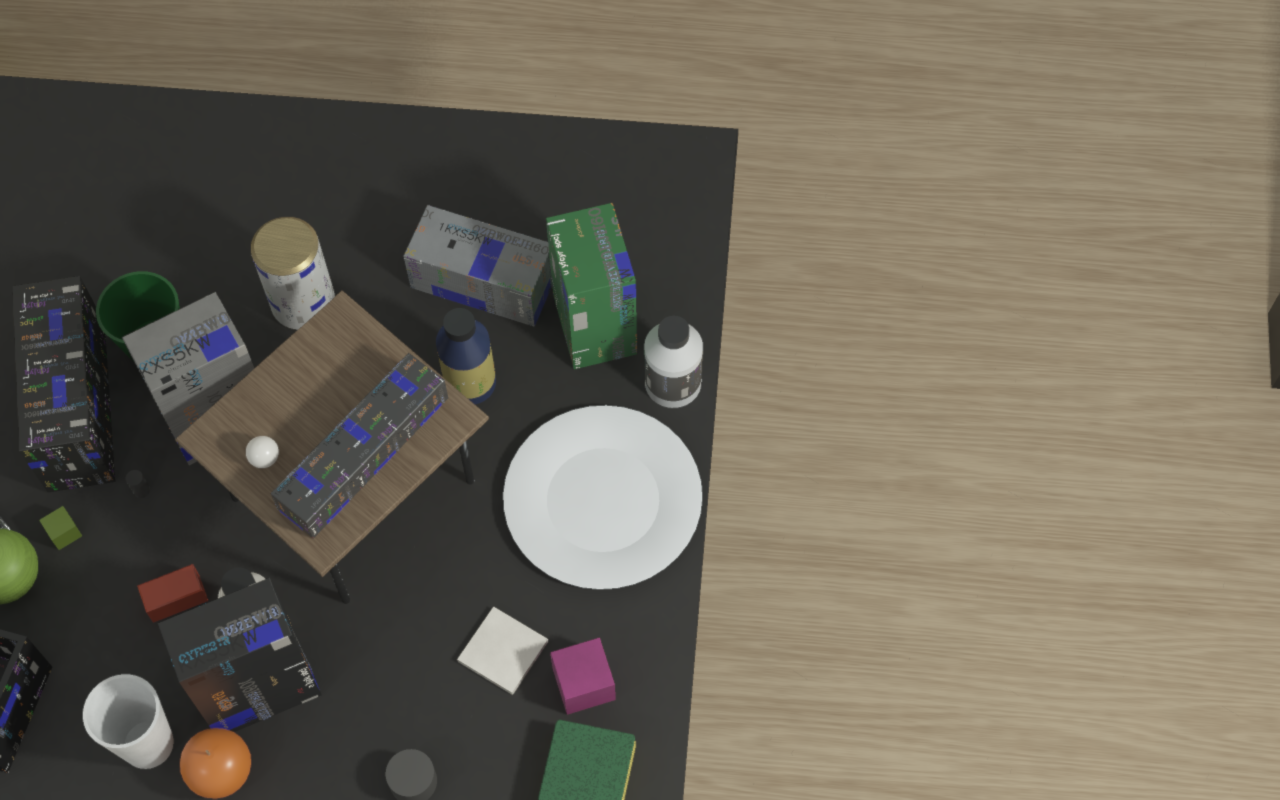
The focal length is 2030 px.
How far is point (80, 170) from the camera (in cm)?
216.2
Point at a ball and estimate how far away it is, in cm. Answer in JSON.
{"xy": [262, 452], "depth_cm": 182.8}
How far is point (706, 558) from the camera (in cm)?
270.3
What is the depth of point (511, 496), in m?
1.981
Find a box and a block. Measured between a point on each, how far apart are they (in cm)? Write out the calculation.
Box: pixel (479, 265), depth ≈ 203.1 cm
Block: pixel (60, 528), depth ≈ 195.7 cm
Gap in the image plane ≈ 47.4 cm
Depth gap = 203.1 − 195.7 = 7.4 cm
Distance = √(gap in the image plane² + depth gap²) = √(47.4² + 7.4²) = 48.0 cm
